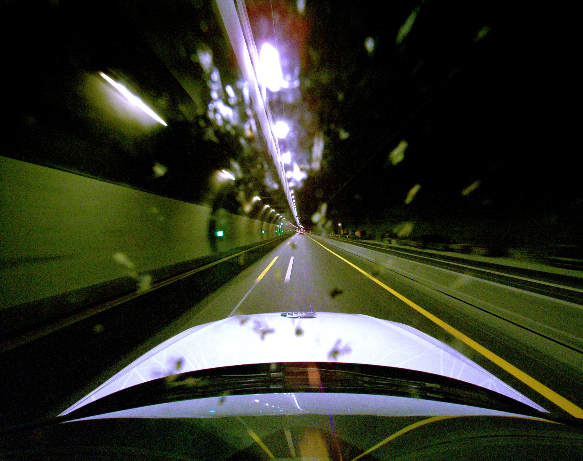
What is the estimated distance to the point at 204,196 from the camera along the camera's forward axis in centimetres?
1267

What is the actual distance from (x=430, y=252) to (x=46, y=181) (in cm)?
1713

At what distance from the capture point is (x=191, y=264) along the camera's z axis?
32.0 feet

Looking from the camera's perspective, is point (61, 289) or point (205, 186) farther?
point (205, 186)

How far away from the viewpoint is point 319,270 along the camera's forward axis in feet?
26.9

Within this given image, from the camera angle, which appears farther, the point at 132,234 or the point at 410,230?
the point at 410,230

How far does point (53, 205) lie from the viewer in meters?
5.34

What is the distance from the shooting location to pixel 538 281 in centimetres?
599

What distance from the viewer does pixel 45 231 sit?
5.22 metres

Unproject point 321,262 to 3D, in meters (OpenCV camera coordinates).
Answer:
(1.23, 1.54, 10.36)

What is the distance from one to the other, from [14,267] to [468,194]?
1893 centimetres

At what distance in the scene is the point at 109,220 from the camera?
6945 mm

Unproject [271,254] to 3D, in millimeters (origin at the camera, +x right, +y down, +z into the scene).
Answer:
(-1517, 1601, 13726)

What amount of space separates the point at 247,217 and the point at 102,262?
59.6 ft

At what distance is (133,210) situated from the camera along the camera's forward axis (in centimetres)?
792

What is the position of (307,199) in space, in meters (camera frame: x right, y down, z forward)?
(2.53, -6.33, 46.62)

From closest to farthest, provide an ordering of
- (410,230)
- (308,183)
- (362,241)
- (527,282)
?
1. (527,282)
2. (410,230)
3. (362,241)
4. (308,183)

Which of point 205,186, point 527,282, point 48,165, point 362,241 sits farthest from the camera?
point 362,241

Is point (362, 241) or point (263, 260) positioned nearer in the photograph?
point (263, 260)

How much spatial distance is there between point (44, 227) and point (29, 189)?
3.00 ft

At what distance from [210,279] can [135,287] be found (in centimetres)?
198

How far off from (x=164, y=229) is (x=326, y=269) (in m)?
7.39

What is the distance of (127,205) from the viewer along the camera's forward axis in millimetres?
7596
